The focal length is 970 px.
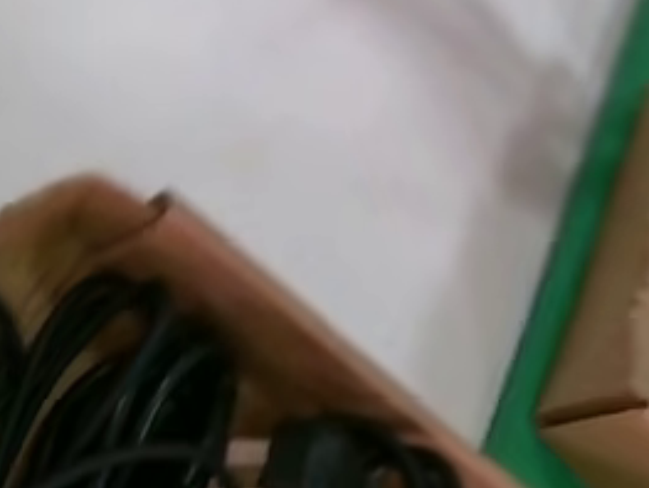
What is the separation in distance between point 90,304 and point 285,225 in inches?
3.71

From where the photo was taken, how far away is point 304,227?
14.42 inches

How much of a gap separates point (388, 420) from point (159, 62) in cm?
15.3

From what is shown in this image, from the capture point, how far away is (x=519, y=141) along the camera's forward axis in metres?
0.476

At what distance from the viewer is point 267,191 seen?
1.183 ft

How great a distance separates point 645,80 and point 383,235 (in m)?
0.244

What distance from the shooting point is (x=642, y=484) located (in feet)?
1.223

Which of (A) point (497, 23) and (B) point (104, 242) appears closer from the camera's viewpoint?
(B) point (104, 242)

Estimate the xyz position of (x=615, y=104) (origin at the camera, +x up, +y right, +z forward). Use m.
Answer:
(0.078, 0.162, 0.532)

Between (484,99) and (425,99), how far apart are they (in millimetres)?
44

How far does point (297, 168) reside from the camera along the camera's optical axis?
0.374 m

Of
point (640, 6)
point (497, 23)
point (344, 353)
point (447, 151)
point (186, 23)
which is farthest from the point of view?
point (640, 6)

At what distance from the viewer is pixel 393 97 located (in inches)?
16.77

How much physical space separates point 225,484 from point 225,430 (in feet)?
0.079

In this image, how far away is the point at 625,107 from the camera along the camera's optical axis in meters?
0.531

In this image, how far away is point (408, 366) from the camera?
37.5 cm

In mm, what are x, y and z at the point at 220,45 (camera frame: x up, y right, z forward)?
(77, -40, 370)

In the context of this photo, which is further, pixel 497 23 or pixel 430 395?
pixel 497 23

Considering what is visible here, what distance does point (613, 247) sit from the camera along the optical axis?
1.416ft

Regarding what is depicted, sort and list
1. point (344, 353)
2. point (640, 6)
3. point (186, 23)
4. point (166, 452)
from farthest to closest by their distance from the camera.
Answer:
point (640, 6) → point (186, 23) → point (344, 353) → point (166, 452)

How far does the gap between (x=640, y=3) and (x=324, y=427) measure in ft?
1.473

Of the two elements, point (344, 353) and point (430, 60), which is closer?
point (344, 353)

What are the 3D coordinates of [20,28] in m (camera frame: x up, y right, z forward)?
(0.071, -0.099, 0.314)
